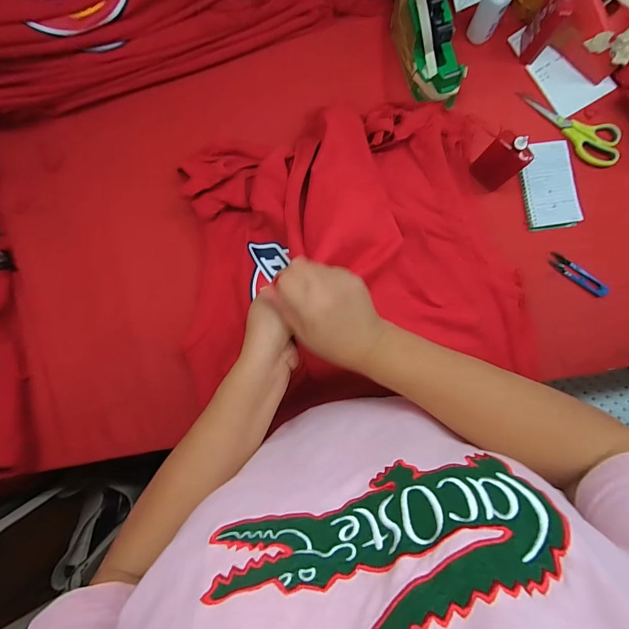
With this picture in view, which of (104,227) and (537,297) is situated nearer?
(537,297)

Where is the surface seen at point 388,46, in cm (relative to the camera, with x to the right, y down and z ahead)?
(12.4, -44.3, 56.5)

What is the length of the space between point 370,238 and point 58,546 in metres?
0.86

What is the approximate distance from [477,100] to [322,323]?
0.53 m

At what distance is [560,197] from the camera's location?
1.803 feet

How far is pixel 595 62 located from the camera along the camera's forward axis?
0.53 meters

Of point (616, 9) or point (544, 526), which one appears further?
point (616, 9)

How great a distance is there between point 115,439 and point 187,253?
12.23 inches

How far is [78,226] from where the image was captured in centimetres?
58.1

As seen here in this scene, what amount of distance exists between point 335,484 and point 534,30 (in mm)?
708

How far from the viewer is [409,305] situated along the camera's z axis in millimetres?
517

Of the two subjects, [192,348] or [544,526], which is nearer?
[544,526]

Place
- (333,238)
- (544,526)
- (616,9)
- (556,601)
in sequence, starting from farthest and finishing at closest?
1. (616,9)
2. (333,238)
3. (544,526)
4. (556,601)

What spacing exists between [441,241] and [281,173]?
254 mm

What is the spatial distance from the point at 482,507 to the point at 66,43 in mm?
733

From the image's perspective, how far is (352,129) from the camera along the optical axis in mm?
486

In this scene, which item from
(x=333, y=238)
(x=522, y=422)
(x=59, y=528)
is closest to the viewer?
(x=522, y=422)

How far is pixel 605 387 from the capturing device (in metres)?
0.75

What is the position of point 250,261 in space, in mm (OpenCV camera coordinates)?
(-92, -78, 516)

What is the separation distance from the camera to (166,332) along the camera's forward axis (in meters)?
0.56

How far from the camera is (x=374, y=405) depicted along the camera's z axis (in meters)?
0.41

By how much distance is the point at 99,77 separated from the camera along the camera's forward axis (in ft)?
1.80

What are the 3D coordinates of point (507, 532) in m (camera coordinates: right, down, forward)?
(0.105, 0.118, 0.195)
